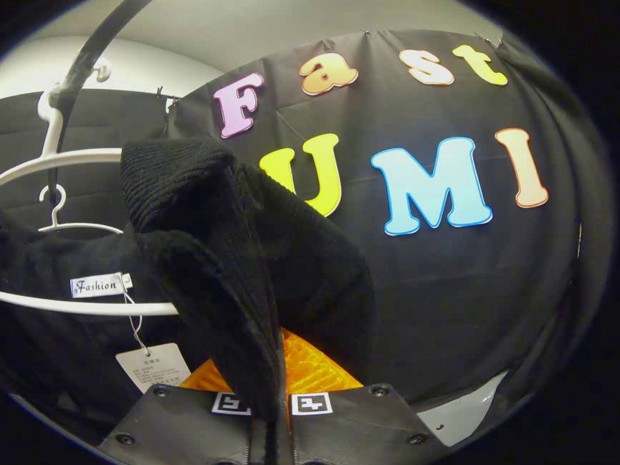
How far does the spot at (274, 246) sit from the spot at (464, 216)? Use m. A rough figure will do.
0.67
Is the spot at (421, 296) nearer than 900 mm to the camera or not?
Yes
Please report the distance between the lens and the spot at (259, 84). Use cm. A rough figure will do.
78
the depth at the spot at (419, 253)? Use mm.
643
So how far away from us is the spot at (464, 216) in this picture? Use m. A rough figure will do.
0.57
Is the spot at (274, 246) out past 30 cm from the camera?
No
